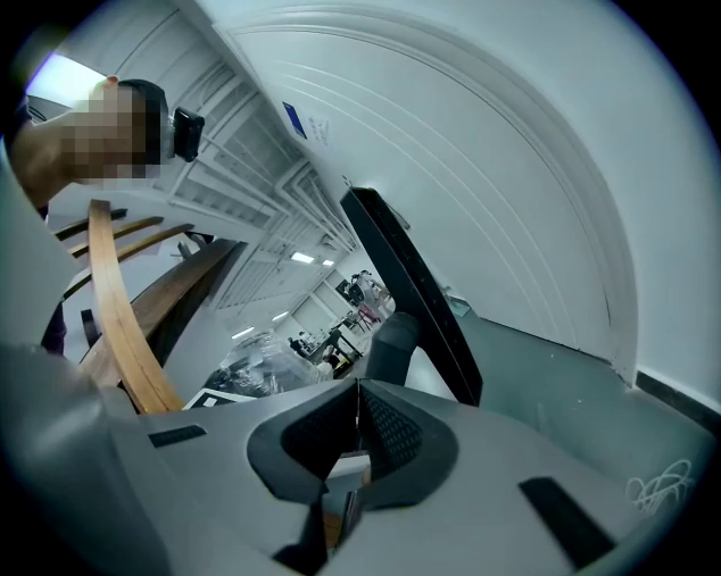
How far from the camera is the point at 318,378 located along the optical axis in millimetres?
1338

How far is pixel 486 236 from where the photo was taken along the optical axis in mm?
487

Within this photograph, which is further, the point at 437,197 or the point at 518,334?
the point at 518,334

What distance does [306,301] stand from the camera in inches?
185.62

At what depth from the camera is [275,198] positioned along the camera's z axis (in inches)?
84.20

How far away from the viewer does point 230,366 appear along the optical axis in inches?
32.19

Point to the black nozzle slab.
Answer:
(411, 294)

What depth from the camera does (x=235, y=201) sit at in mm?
1754

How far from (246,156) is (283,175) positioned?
46.4 cm

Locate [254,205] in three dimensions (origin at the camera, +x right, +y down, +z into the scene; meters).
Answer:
(-1.251, -0.985, 1.730)

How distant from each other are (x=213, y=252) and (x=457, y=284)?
216.4 cm

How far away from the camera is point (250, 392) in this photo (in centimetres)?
81.8

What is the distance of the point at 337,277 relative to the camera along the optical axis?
473.8cm

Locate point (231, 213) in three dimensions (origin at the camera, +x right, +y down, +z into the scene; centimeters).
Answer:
(-166.2, -97.8, 181.6)

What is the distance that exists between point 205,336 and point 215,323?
40.2 cm

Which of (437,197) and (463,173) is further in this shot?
(437,197)

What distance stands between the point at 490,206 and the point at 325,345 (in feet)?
8.76

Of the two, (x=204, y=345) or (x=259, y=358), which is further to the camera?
(x=204, y=345)
